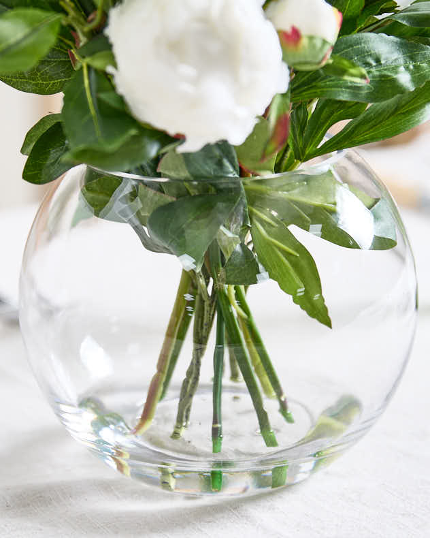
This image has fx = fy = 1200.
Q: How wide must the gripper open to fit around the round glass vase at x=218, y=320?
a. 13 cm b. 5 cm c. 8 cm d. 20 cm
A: d
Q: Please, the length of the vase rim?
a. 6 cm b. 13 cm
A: b
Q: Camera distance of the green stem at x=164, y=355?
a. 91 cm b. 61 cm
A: b
